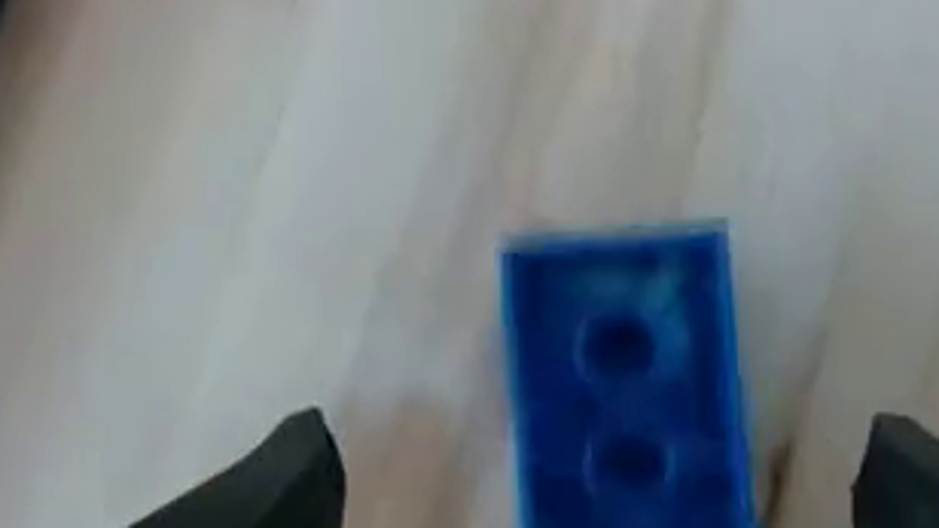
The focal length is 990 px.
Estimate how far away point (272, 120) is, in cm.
15.5
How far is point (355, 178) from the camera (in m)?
0.15
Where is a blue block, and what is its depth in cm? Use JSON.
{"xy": [626, 395], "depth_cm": 13.3}
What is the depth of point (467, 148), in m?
0.15
